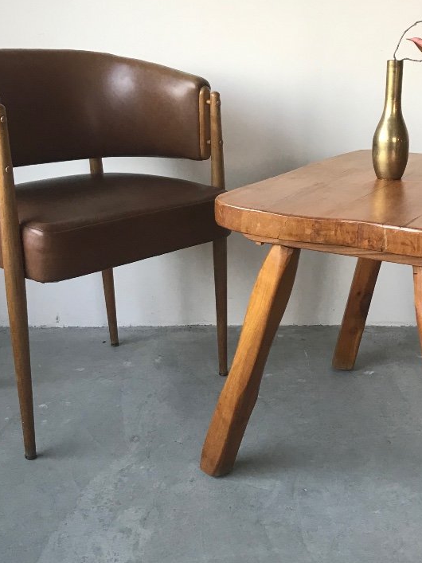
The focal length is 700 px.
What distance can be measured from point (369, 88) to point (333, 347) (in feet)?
2.26

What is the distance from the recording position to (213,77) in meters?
1.85

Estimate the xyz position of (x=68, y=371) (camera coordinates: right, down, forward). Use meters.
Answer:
(-0.35, 0.22, 1.77)

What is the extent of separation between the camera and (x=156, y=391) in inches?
64.4

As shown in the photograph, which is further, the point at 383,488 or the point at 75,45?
the point at 75,45

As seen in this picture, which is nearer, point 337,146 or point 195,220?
point 195,220

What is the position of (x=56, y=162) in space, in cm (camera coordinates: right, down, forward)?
(-40, -31, 187)

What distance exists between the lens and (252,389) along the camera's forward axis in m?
1.24

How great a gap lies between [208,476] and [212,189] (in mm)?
633

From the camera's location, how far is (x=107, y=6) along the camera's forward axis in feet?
5.94

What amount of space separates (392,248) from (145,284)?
1125 millimetres

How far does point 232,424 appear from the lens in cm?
125

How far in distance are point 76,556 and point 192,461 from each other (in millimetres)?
306

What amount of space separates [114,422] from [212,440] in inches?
11.9

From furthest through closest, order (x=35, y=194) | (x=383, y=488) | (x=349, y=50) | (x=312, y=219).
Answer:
1. (x=349, y=50)
2. (x=35, y=194)
3. (x=383, y=488)
4. (x=312, y=219)

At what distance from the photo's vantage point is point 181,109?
1612mm

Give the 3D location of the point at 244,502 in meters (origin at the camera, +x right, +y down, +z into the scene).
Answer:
(0.06, 0.38, 1.22)

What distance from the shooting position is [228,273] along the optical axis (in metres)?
1.99

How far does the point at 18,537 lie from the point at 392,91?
38.7 inches

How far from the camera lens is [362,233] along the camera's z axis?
3.30ft

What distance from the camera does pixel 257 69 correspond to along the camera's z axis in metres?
1.83

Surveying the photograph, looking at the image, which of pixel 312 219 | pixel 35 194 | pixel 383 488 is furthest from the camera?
pixel 35 194

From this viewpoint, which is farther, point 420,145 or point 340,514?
point 420,145
